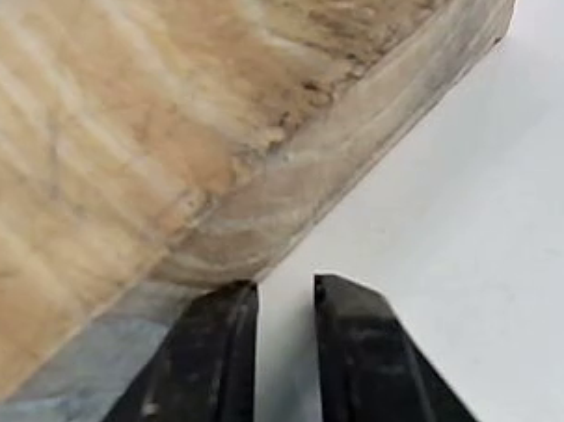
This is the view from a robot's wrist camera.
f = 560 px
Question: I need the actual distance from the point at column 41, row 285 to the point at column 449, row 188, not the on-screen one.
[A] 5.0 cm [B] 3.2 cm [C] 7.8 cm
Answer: C

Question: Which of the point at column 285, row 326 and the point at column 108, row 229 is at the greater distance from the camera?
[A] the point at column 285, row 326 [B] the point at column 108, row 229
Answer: A

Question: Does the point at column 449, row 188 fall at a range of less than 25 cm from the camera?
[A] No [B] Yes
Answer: B

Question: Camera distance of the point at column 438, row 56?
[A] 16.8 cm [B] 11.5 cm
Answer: B

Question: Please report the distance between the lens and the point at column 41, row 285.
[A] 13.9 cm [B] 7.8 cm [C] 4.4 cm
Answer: B

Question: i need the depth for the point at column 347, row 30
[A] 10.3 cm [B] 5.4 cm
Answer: A

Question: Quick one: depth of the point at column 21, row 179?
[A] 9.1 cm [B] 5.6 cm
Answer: A

